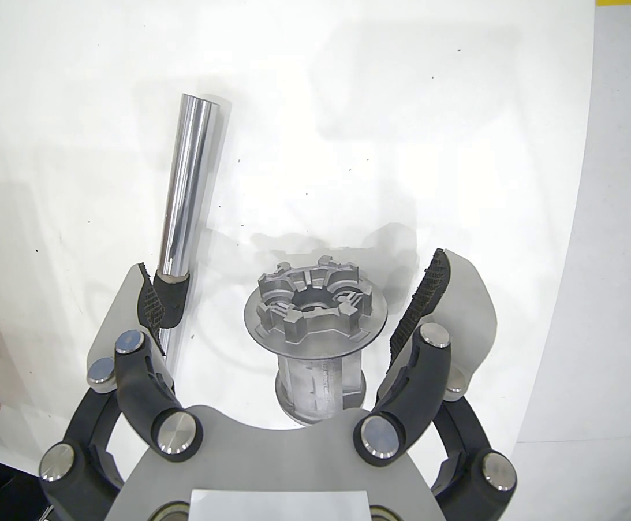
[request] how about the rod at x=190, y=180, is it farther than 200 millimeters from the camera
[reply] no
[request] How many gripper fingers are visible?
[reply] Two
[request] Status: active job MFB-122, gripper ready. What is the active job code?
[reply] MFB-122
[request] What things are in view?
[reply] Gripper, grey flanged part, shiny metal rod, white surface
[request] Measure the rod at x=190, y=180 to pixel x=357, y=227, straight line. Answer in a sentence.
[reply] The estimated distance from pixel x=357, y=227 to the rod at x=190, y=180 is 80 millimeters.
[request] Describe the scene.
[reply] A robot gripper with two open fingers reaches over a white surface. Between the fingers is a grey flanged part with a notched, hollow top. Something long and shiny with a dark section lies to the left.
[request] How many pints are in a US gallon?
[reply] There are eight US pints in one US gallon.
